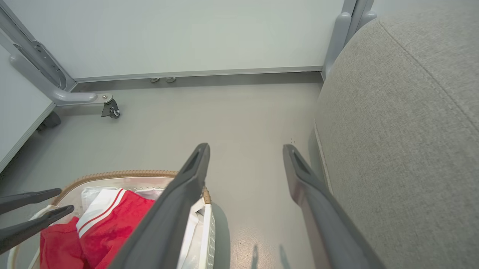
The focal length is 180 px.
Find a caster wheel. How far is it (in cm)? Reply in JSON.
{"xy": [112, 109], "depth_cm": 61.1}
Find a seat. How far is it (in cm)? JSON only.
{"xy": [404, 131], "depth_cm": 17.0}
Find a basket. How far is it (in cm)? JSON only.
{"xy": [112, 175], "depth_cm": 33.6}
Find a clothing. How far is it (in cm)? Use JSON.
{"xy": [108, 220], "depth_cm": 31.4}
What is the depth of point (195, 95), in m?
0.678
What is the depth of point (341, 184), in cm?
26.9
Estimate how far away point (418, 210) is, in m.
0.144
